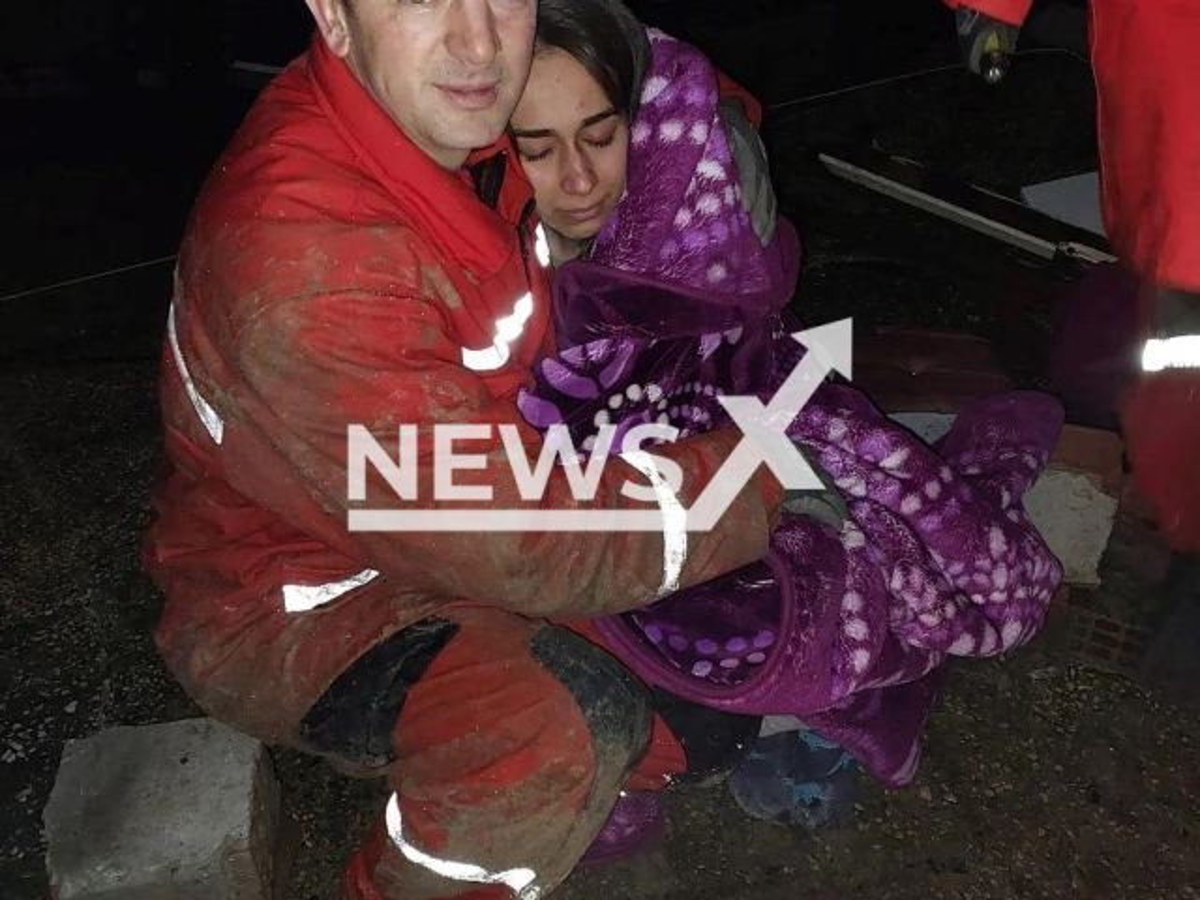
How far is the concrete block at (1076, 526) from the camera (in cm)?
204.9
